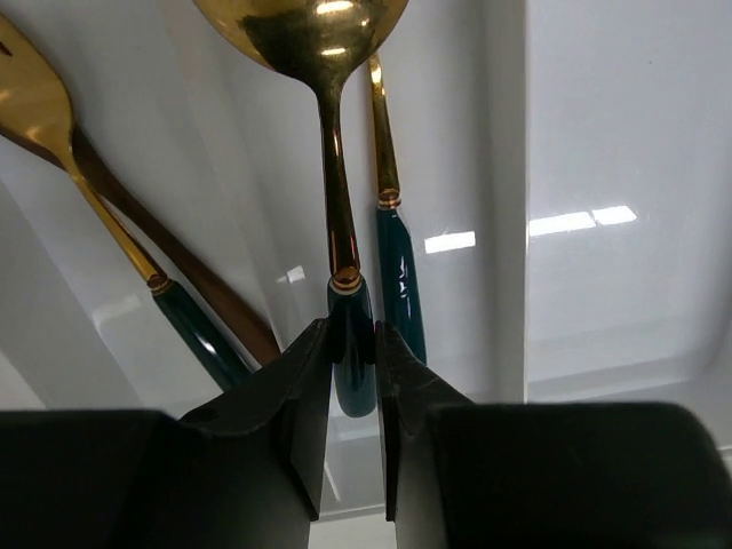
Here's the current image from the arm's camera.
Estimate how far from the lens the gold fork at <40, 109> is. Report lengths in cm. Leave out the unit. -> 12.3
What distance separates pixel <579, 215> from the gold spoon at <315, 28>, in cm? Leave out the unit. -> 11.2
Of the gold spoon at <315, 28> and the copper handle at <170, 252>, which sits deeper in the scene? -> copper handle
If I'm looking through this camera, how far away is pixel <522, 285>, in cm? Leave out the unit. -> 17.3
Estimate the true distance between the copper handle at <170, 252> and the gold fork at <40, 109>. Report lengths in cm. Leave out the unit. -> 5.4
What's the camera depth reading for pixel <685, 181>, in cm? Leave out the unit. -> 15.5
